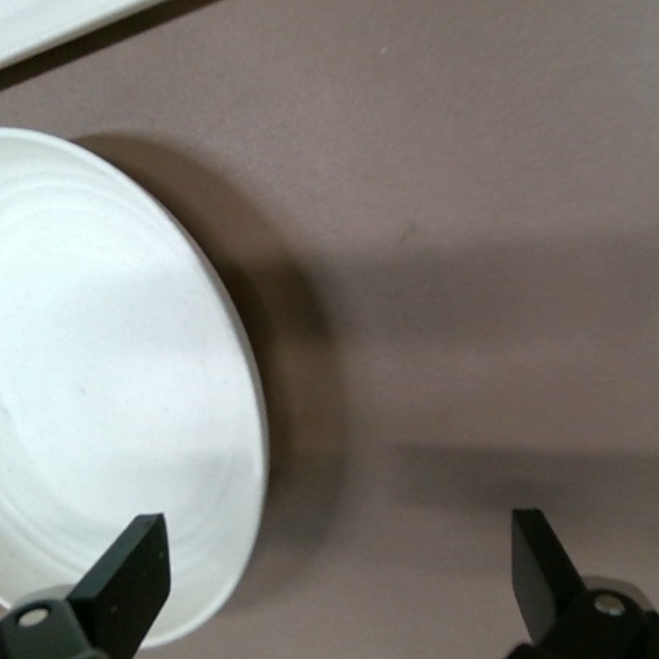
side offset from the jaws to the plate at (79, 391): 4.4 in to the left
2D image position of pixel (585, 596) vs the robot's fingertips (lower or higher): lower
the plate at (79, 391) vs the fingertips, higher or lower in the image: higher
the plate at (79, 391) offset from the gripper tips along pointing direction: 3.1 in
